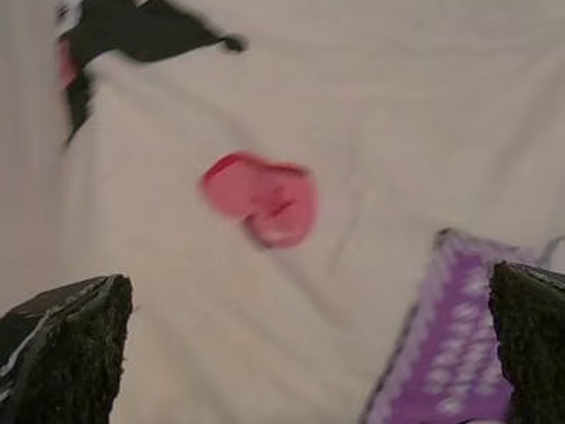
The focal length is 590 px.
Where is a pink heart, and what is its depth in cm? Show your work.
Pixel: (264, 193)
Edge pixels: (202, 186), (316, 214)
Apparent size = sqrt((316 - 202)^2 + (214 - 186)^2) = 117 px
Physical size: about 7.2 cm
Distance = focal length * physical size / apparent size = 590 * 7.2 / 117 = 36.3 cm
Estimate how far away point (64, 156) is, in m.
0.443
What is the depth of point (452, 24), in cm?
42.2
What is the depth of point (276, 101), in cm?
38.9
